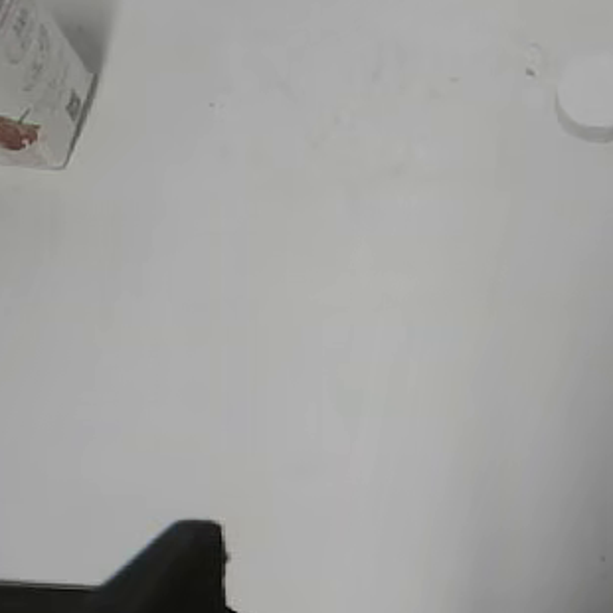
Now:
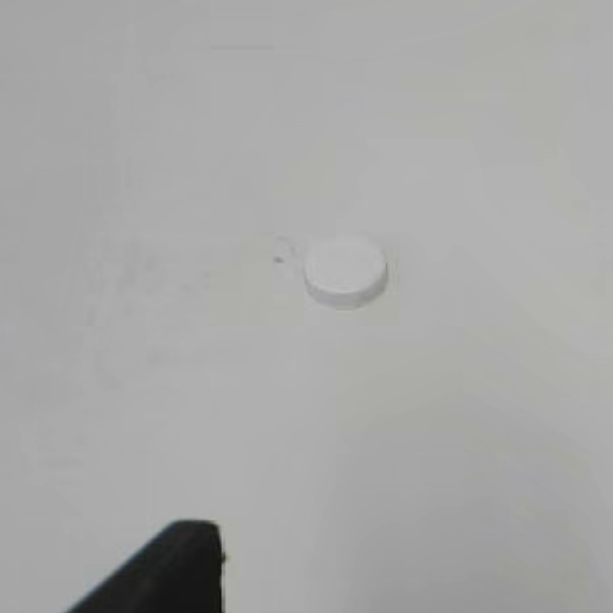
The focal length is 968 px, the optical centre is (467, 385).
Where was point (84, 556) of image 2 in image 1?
[319, 368]
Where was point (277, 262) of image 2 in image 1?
[529, 76]
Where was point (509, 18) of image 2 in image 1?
out of view
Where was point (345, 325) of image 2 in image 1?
[589, 163]
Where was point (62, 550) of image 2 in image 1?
[300, 358]
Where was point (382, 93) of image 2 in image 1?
out of view
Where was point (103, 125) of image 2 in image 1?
out of view
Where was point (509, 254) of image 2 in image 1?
out of view
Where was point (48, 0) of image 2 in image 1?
out of view
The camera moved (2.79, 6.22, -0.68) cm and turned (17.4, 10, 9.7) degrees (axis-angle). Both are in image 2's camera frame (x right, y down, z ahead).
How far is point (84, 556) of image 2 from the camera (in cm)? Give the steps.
In image 1: (319, 368)
Lens distortion: small
Without the rotation = (319, 368) rotated by (-17.4, -10, -9.7) degrees = (153, 719)
Parallax in y = 719 - 556 = 163 px
Pixels from centre = 719 - 385 = 334 px
Depth = (focal length * move down - pixels from centre * move ahead) / parallax = (968 * 6.22 - 334 * (-0.68)) / 163 = (6020.96 - (-227.12)) / 163 = 6248.08 / 163 = 38.3 cm
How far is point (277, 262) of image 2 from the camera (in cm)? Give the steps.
In image 1: (529, 76)
Lens distortion: small
Without the rotation = (529, 76) rotated by (-17.4, -10, -9.7) degrees = (334, 387)
Parallax in y = 387 - 262 = 125 px
Pixels from centre = 387 - 385 = 2 px
Depth = (focal length * move down - pixels from centre * move ahead) / parallax = (968 * 6.22 - 2 * (-0.68)) / 125 = (6020.96 - (-1.36)) / 125 = 6022.32 / 125 = 48.2 cm
